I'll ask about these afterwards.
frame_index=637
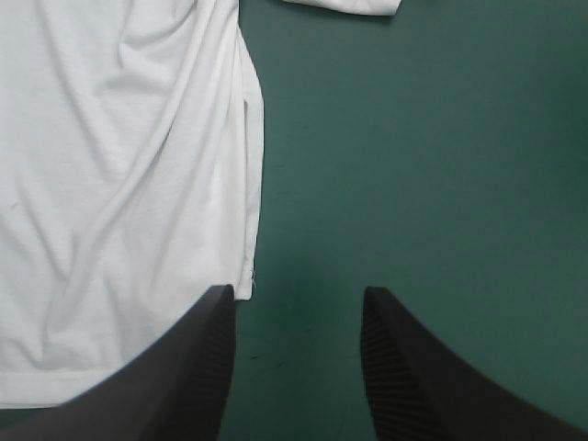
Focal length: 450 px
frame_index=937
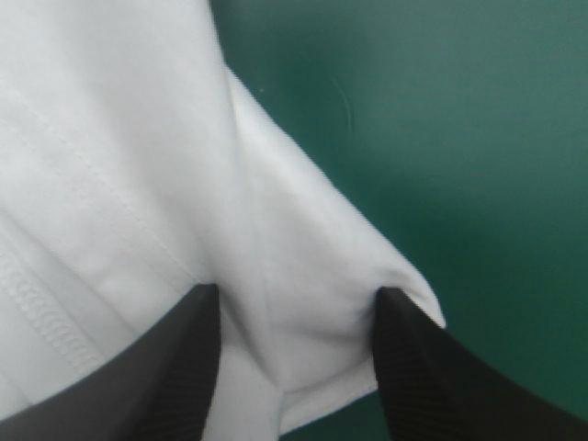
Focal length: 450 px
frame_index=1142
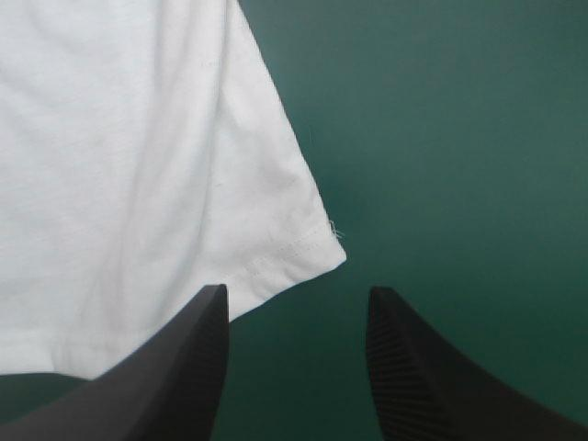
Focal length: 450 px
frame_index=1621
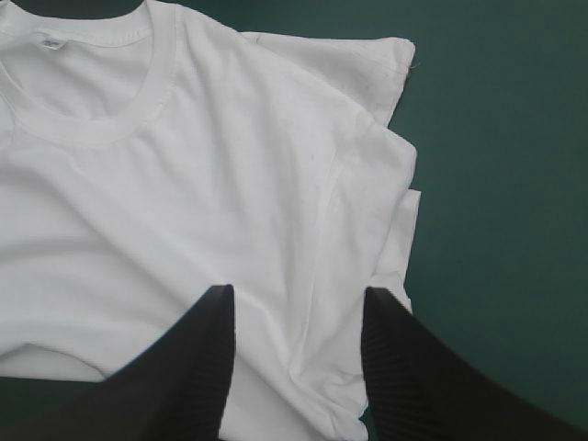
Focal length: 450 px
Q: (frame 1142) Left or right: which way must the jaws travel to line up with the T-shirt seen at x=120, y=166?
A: Left.
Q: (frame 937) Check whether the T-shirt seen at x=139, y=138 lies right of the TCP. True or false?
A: False.
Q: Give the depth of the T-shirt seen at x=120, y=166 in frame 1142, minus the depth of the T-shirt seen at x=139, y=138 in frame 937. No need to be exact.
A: 12cm.
